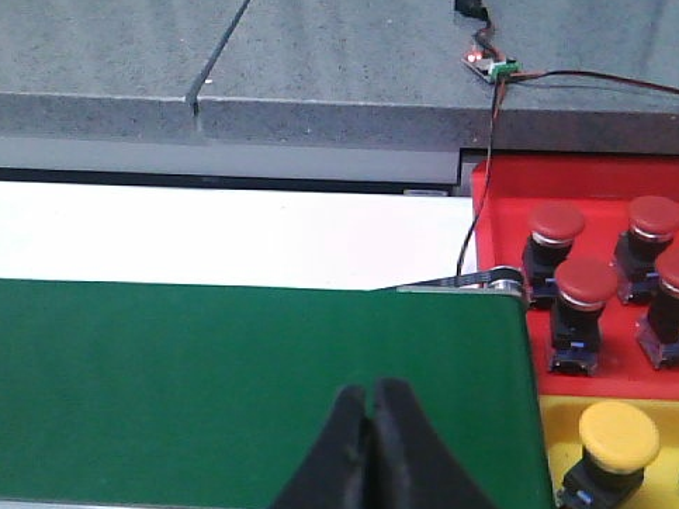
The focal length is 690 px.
What depth would a depth sensor at the camera report for the spot at pixel [543, 445] in m?
0.343 meters or so.
Estimate the distance between the camera and the spot at pixel [443, 318]. Report lengths in m.
I'd say 0.405 meters.
quick check: the spot at pixel [343, 139] or the spot at pixel [75, 326] closer to cam?
Pretty sure it's the spot at pixel [75, 326].
Camera distance of the spot at pixel [352, 461] in m?
Approximately 0.086 meters.
Checking: how far is the spot at pixel [419, 295] from my camera right now in m?
Its depth is about 0.419 meters.
What's the range from the camera to the spot at pixel [123, 454] in m?
The camera is 0.349 meters from the spot at pixel [123, 454].
